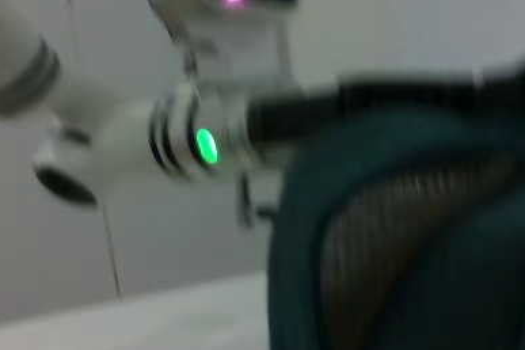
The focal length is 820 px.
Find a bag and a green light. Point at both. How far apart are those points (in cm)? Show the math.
Bag: at (479, 270), depth ≈ 27.8 cm
Green light: at (205, 139), depth ≈ 46.2 cm
Difference in the image plane ≈ 12.0 cm
Depth difference = 46.2 - 27.8 = 18.4 cm
Distance = √(difference in the image plane² + depth difference²) = √(12.0² + 18.4²) = 22.0 cm
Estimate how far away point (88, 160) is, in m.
0.523
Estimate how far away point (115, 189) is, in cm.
52.8
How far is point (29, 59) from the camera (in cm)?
49.7
